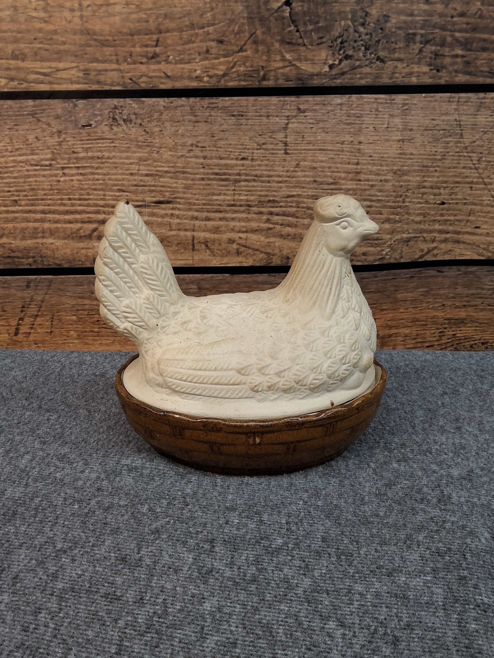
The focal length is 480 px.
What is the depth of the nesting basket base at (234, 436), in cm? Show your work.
Edge pixels: (115, 389), (380, 399)
True size ≈ 22.3 cm
Apparent size = √((380 − 115)² + (399 − 389)²) = 265 px
Distance = focal length × true size ÷ apparent size = 480 × 22.3 ÷ 265 = 40.4 cm
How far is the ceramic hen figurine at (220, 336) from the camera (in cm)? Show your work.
Edge pixels: (100, 309), (371, 310)
True size ≈ 20.2 cm
Apparent size = √((371 − 100)² + (310 − 309)²) = 271 px
Distance = focal length × true size ÷ apparent size = 480 × 20.2 ÷ 271 = 35.8 cm
